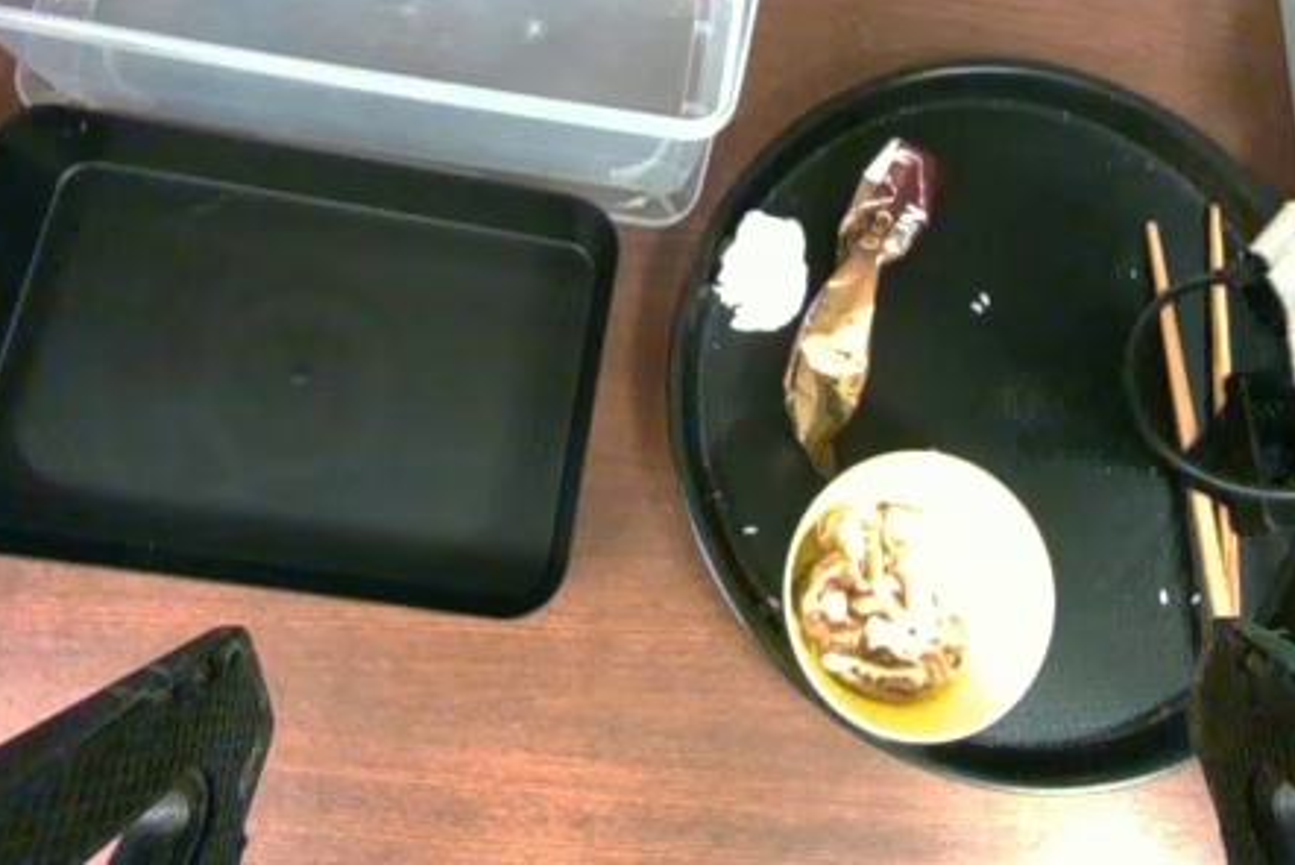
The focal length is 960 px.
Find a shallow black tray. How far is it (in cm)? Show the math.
Location: (238, 367)
Opposite edges: (208, 578), (276, 146)
Apparent size = √((276 − 208)² + (578 − 146)²) = 437 px
Actual size ≈ 19.3 cm
Depth = focal length × actual size ÷ apparent size = 960 × 19.3 ÷ 437 = 42.4 cm
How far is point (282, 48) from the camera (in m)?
0.466
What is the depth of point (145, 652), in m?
0.394
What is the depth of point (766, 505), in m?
0.450
